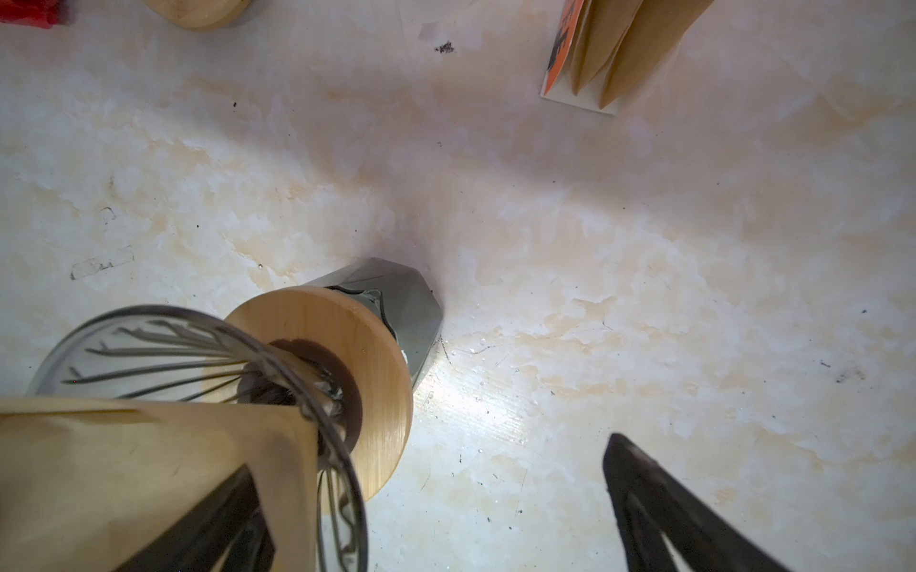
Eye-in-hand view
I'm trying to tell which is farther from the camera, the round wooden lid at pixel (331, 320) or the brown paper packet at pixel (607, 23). brown paper packet
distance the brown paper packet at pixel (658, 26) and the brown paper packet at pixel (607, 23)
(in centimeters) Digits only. 2
